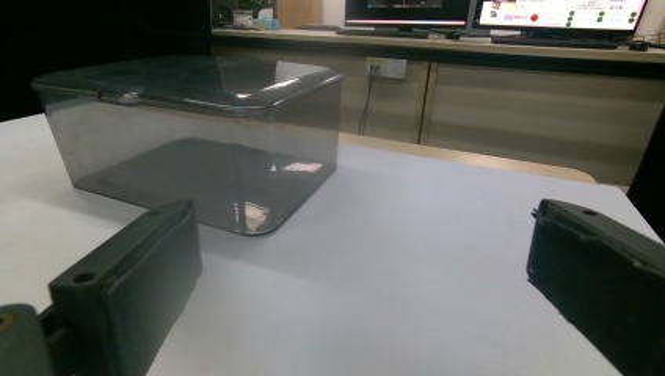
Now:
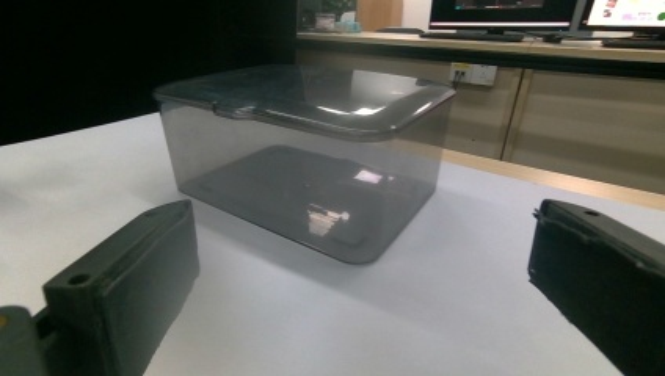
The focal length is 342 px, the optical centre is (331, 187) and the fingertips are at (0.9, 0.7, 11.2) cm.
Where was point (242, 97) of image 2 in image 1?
[129, 84]
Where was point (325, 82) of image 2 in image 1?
[221, 69]
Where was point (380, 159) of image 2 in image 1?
[270, 137]
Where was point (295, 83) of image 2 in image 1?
[188, 70]
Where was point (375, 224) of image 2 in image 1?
[271, 198]
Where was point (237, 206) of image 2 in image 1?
[139, 196]
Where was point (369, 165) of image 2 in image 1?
[262, 144]
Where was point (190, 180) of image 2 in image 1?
[88, 176]
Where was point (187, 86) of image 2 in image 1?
[70, 76]
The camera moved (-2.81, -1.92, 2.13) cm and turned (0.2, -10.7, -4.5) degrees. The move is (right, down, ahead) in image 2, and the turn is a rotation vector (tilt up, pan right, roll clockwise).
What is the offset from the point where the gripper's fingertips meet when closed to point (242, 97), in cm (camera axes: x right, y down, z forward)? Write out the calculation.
Match in image 1: (129, 84)
Lens distortion: small
Without the rotation = (129, 84) rotated by (-0.2, 10.7, 4.5) degrees = (215, 82)
Parallax in x = 215 − 242 = -27 px
Pixels from centre = 215 − 331 = -116 px
Depth = (focal length × move right − pixels from centre × move ahead) ÷ parallax = (342 × (-2.81) − (-116) × 2.13) ÷ (-27) = (-961.02 − (-247.08)) ÷ (-27) = -713.94 ÷ (-27) = 26.4 cm
Right of the camera = (x − centre x) × depth ÷ focal length = (242 − 331) × 26.4 ÷ 342 = -6.9 cm
Down from the camera = (y − centre y) × depth ÷ focal length = (97 − 187) × 26.4 ÷ 342 = -6.9 cm
Offset = (right, down, depth) − fingertips = (-6.9, -6.9, 26.4) − (0.9, 0.7, 11.2) = (-7.8, -7.6, 15.2) cm
Would closing now pinch that exact spot? no
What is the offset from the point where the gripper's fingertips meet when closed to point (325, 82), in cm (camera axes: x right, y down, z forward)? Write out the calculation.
Match in image 1: (221, 69)
Lens distortion: small
Without the rotation = (221, 69) rotated by (-0.2, 10.7, 4.5) degrees = (297, 69)
Parallax in x = 297 − 325 = -28 px
Pixels from centre = 297 − 331 = -34 px
Depth = (focal length × move right − pixels from centre × move ahead) ÷ parallax = (342 × (-2.81) − (-34) × 2.13) ÷ (-28) = (-961.02 − (-72.42)) ÷ (-28) = -888.6 ÷ (-28) = 31.7 cm
Right of the camera = (x − centre x) × depth ÷ focal length = (325 − 331) × 31.7 ÷ 342 = -0.6 cm
Down from the camera = (y − centre y) × depth ÷ focal length = (82 − 187) × 31.7 ÷ 342 = -9.7 cm
Offset = (right, down, depth) − fingertips = (-0.6, -9.7, 31.7) − (0.9, 0.7, 11.2) = (-1.5, -10.4, 20.5) cm
Would closing now pinch that exact spot? no
